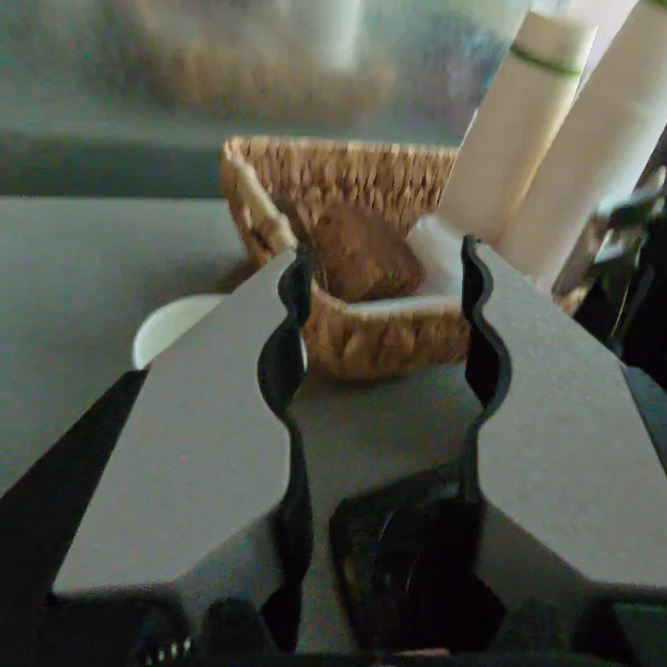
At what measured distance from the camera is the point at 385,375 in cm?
44.4

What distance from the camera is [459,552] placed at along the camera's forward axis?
0.354 meters

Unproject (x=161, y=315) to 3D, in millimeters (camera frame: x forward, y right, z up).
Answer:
(322, -90, 11)

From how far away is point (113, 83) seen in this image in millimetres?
594

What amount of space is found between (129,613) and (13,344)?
1.360ft

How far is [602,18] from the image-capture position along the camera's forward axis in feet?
2.499

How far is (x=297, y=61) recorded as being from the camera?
0.646 m

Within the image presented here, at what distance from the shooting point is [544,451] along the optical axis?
7.7 cm

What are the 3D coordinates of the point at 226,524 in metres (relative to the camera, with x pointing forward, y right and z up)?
(0.071, -0.012, -0.022)

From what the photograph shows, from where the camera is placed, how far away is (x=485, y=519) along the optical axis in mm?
70

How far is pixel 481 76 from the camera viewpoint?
753 millimetres

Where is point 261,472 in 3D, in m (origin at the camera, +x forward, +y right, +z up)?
(0.077, -0.009, -0.018)

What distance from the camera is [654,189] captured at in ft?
0.608
